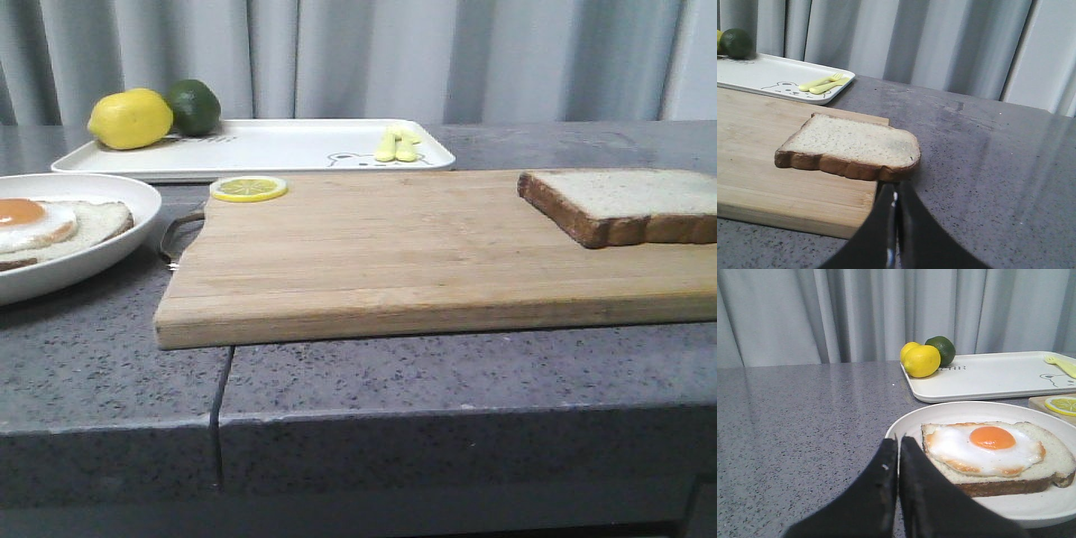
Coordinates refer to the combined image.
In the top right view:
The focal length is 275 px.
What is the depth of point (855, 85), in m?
0.647
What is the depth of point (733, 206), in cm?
20.7
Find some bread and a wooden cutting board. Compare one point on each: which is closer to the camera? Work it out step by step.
Bread: pixel (852, 146), depth ~ 28.8 cm
Wooden cutting board: pixel (768, 169), depth ~ 25.5 cm
Depths: 25.5 < 28.8
Answer: wooden cutting board
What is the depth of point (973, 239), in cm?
24.2
